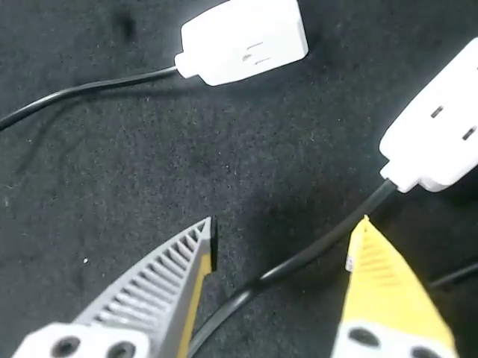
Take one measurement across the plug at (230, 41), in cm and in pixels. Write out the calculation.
Physical span ~ 5.5 cm
Opposite edges: (175, 60), (301, 18)
Apparent span = sqrt((301 - 175)**2 + (60 - 18)**2) = 133 px
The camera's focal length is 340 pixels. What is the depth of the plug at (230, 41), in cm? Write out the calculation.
Distance from the camera = focal length * physical span / apparent span = 340 * 5.5 / 133 = 14.1 cm
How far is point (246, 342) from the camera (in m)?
0.14
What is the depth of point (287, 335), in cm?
13.6
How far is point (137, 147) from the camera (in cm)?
17.0
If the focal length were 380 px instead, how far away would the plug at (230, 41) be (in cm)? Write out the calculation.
Distance from the camera = focal length * physical span / apparent span = 380 * 5.5 / 133 = 15.7 cm
